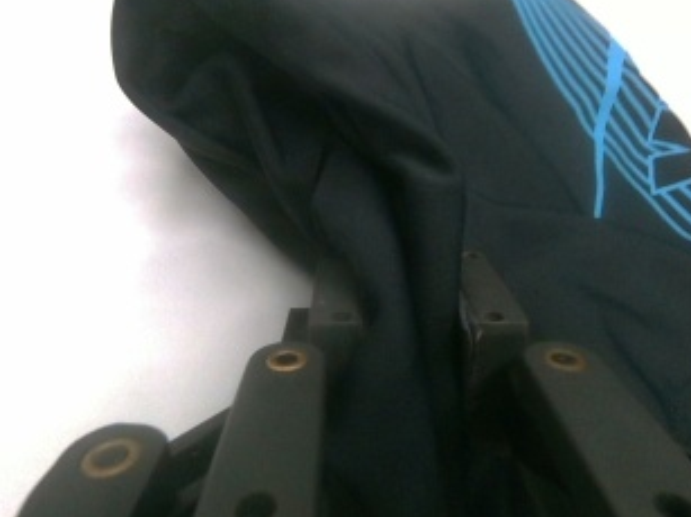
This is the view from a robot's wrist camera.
**What margin of depth does the spot at pixel (478,158) have over the spot at pixel (356,275)? No need to be exact. Reply in plain English.**
From the viewpoint, the spot at pixel (478,158) is farther than the spot at pixel (356,275) by approximately 41 mm.

**What's the distance to the spot at pixel (381,118) from the camera position? No need to be exact. Reply in plain English.**
The distance from the camera to the spot at pixel (381,118) is 89 mm.

**Camera-to-spot at pixel (223,192) range? No need to be exact. Reply in plain English.**
The camera depth at the spot at pixel (223,192) is 116 mm.

**Has the spot at pixel (253,113) got more than 200 mm of space between it and the camera? Yes or no?**
no

**Give me the depth of the spot at pixel (352,246). No need to be exact. Reply in plain English.**
Measured from the camera, the spot at pixel (352,246) is 89 mm away.

**What's the spatial distance between the spot at pixel (478,158) and the spot at pixel (352,246)? No need to be exact. Reply in plain English.**
A straight line from the spot at pixel (478,158) to the spot at pixel (352,246) would be 58 mm long.

